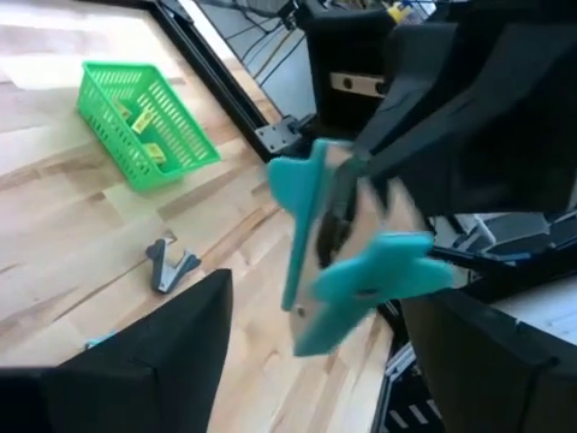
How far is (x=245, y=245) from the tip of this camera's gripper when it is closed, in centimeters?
44.7

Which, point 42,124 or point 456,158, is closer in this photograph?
point 456,158

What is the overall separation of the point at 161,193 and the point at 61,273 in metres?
0.17

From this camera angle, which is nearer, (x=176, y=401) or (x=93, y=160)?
(x=176, y=401)

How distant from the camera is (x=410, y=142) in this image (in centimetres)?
11.3

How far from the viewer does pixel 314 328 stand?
0.310 ft

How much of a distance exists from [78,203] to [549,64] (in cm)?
40.4

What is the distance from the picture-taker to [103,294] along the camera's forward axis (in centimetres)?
36.2

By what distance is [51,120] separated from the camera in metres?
0.42

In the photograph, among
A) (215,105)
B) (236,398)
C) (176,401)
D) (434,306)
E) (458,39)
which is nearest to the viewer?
(176,401)

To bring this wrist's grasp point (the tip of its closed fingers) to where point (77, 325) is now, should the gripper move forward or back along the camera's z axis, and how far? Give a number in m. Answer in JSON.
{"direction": "forward", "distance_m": 0.221}

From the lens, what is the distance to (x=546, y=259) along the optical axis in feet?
1.89

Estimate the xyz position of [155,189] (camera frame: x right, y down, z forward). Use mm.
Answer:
(-164, -33, 480)

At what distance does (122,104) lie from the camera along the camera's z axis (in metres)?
0.50

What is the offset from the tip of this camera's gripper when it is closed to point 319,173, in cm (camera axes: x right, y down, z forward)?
(0.0, -3.2, -0.1)

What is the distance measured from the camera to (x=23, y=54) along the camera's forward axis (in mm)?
436

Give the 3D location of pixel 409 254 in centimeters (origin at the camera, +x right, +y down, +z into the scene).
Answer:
(2.4, 0.8, 7.9)

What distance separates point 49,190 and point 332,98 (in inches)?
12.37

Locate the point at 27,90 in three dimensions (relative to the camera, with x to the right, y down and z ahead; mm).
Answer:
(-284, -136, 416)

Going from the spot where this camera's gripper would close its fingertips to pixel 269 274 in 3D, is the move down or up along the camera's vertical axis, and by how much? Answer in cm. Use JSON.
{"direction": "down", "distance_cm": 6.3}

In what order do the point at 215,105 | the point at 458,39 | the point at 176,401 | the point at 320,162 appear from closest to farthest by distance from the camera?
1. the point at 176,401
2. the point at 320,162
3. the point at 458,39
4. the point at 215,105

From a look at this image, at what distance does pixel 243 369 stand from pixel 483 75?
39.8cm

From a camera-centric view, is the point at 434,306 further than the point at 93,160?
No

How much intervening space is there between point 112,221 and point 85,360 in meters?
0.38

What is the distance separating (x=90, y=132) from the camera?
450 mm

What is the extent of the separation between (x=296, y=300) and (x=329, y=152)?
42mm

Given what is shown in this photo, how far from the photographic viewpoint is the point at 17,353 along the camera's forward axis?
0.29 meters
